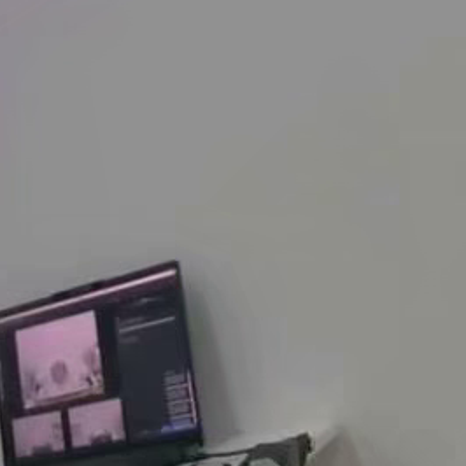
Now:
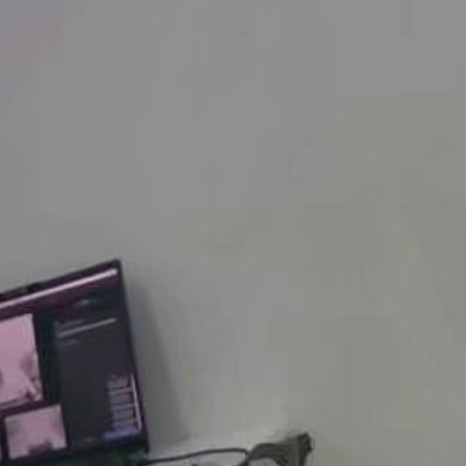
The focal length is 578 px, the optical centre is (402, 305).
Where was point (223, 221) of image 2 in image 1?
[277, 224]
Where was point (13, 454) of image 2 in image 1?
[75, 444]
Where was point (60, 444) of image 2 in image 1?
[119, 435]
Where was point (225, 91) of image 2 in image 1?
[282, 99]
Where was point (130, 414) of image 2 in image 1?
[186, 409]
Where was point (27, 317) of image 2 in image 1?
[90, 314]
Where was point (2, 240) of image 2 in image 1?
[68, 240]
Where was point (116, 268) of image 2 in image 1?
[174, 269]
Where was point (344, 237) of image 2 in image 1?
[395, 241]
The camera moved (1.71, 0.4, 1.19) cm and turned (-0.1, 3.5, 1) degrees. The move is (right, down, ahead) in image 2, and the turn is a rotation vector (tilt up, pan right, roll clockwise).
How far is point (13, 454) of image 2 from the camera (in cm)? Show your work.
Match in image 1: (75, 444)
Lens distortion: too large to triangulate
Depth ≈ 79.1 cm
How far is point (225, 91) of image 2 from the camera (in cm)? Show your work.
Match in image 1: (282, 99)
Lens distortion: small
With the camera's turn undone = (282, 99) rotated by (0.1, -3.5, -1) degrees = (241, 97)
Disparity in x = 241 - 225 = 16 px
Pixels from centre = 241 - 402 = -161 px
Depth = (focal length × move right - pixels from centre × move ahead) / disparity = (578 × 1.71 - (-161) × 1.19) / 16 = (988.38 - (-191.59)) / 16 = 1179.97 / 16 = 73.7 cm
